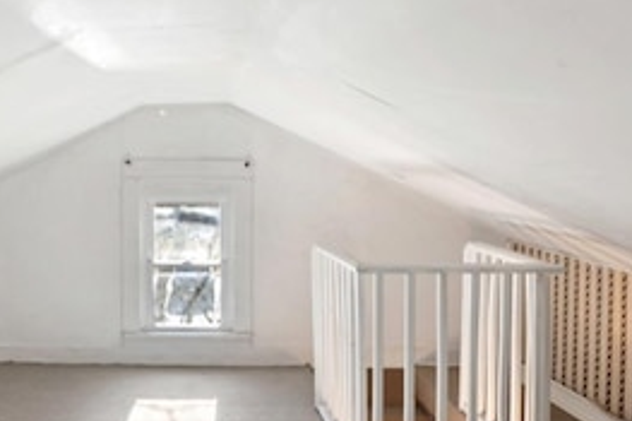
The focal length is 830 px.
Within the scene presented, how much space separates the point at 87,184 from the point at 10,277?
82 centimetres

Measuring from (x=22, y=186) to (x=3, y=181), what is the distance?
5.4 inches

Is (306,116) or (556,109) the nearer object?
(556,109)

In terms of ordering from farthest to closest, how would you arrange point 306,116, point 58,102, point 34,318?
point 34,318 → point 306,116 → point 58,102

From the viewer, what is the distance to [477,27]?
1.60m

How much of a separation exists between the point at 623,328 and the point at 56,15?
3.15m

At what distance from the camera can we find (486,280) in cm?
437

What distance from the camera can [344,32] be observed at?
2.11 meters

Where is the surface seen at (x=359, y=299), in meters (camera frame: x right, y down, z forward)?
(0.17, 0.38, 3.63)

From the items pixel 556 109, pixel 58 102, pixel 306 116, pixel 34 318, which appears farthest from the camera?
pixel 34 318

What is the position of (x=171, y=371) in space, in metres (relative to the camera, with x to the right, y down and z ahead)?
(-0.94, 1.03, 5.25)

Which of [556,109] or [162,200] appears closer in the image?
[556,109]

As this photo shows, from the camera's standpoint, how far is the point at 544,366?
142 inches

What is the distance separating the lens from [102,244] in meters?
5.40

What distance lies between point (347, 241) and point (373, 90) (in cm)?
302

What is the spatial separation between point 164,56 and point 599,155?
1.61m

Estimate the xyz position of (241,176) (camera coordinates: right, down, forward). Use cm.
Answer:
(-51, -22, 544)

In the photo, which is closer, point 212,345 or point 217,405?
point 217,405

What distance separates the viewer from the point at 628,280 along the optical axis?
418 cm

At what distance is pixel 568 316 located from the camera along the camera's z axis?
4.83m

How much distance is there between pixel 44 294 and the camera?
5.37m

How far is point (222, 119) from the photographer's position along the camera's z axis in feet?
17.8

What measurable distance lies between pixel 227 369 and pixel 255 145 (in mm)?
1471
